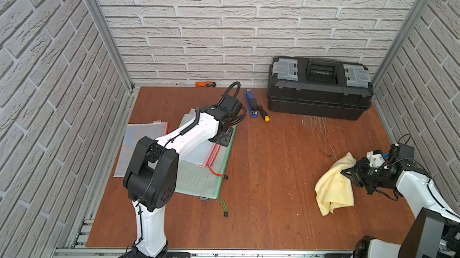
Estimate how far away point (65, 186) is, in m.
0.816
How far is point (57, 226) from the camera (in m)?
0.782
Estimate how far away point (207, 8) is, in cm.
96.9
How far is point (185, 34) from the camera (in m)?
1.054
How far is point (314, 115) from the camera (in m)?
1.119
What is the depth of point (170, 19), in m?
1.003
